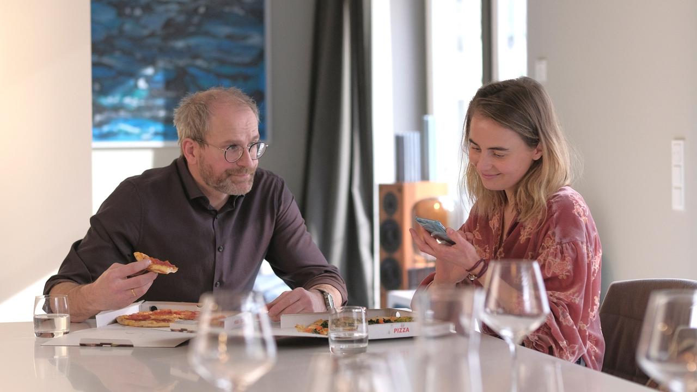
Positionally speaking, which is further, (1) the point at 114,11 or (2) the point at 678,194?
(1) the point at 114,11

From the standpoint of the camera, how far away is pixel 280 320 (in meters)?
1.69

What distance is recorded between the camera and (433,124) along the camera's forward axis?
4941 mm

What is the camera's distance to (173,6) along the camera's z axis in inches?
225

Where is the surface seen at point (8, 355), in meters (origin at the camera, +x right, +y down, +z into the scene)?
(-0.70, 0.33, 1.52)

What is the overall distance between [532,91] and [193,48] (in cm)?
421

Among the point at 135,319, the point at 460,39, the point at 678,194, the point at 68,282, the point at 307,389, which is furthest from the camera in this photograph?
the point at 460,39

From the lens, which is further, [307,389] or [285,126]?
[285,126]

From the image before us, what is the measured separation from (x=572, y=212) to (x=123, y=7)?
15.1 feet

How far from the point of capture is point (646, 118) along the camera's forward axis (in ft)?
10.4

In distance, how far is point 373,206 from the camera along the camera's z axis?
5.66m

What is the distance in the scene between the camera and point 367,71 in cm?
551

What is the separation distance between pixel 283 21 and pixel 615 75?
10.7 ft

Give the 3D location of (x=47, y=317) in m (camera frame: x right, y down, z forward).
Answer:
(-0.71, 0.28, 1.72)

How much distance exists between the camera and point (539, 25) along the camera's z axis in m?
3.96

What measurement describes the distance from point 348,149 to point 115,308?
3.85 m

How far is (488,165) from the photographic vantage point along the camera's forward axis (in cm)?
200

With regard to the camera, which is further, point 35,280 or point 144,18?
point 144,18

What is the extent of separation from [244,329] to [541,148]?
4.54ft

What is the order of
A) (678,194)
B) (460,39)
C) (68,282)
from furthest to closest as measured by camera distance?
(460,39) → (678,194) → (68,282)

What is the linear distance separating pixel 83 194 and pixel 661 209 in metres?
2.55

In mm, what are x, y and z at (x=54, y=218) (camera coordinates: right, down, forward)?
(-1335, 103, 3346)

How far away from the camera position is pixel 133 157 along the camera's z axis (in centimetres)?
568
